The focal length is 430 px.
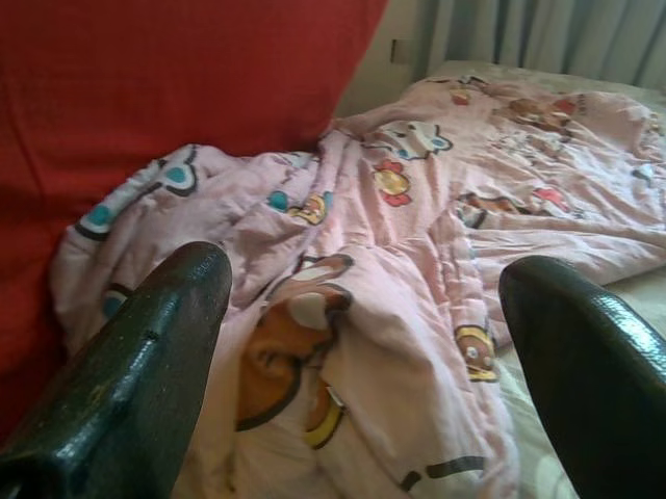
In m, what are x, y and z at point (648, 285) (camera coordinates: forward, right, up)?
(0.596, 0.451, -0.054)

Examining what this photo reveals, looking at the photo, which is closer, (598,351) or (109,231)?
(598,351)

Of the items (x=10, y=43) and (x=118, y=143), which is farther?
(x=118, y=143)

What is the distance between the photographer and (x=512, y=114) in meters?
1.035

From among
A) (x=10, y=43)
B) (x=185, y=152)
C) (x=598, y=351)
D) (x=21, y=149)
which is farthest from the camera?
(x=185, y=152)

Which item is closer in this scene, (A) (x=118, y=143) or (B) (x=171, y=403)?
(B) (x=171, y=403)

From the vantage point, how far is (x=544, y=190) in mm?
747

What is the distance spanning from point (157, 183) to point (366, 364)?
0.340 meters

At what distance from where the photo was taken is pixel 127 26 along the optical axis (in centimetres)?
38.6

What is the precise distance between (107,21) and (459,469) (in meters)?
0.485

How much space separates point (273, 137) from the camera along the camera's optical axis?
2.455 ft

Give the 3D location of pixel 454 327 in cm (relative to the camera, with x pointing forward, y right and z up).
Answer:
(46.3, 13.2, -8.9)

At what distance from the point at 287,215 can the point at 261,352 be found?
0.744 feet

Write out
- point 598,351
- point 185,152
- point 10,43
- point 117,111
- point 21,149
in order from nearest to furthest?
1. point 598,351
2. point 10,43
3. point 21,149
4. point 117,111
5. point 185,152

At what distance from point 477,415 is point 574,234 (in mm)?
377

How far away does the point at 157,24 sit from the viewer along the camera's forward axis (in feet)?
1.346

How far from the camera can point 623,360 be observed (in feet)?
0.203

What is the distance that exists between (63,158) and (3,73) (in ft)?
0.331

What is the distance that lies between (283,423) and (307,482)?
5.5 cm

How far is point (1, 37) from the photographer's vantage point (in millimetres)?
307

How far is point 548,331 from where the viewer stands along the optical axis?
3.20 inches

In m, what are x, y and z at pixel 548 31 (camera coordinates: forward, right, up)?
(1.335, 0.688, 0.695)

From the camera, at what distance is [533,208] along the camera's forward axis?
69.2 centimetres
